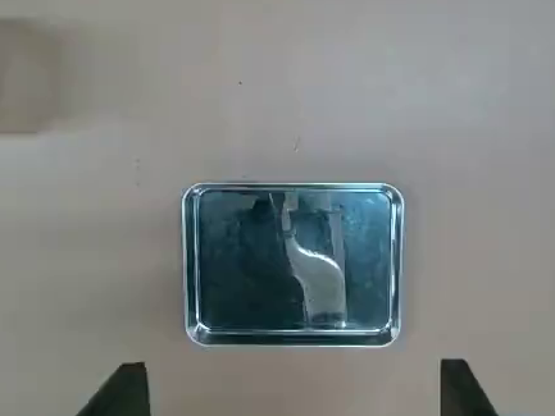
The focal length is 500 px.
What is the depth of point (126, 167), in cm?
60.6
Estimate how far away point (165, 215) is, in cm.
61.3
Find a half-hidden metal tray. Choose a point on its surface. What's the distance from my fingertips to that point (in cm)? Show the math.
Where the fingertips would meet: at (298, 363), depth ≈ 15.6 cm
Half-hidden metal tray: at (294, 264), depth ≈ 61.6 cm
Ahead = object depth - fingertip depth = 61.6 - 15.6 = 46.0 cm
Right of the fingertips ≈ -3.1 cm
Down from the fingertips ≈ 3.7 cm
Total distance = sqrt(ahead^2 + right^2 + down^2) = sqrt(46.0^2 + (-3.1)^2 + 3.7^2) = 46.3 cm
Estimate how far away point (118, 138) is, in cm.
60.2
